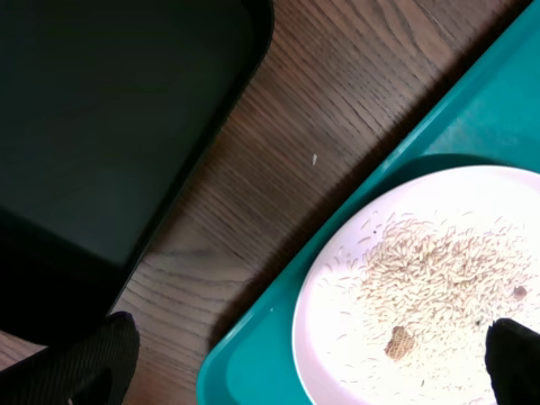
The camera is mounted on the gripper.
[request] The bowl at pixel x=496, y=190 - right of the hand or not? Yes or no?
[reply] yes
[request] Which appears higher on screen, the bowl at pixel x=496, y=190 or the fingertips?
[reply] the bowl at pixel x=496, y=190
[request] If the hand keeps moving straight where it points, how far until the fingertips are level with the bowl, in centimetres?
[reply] about 10.5 cm
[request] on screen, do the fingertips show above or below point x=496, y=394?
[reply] above
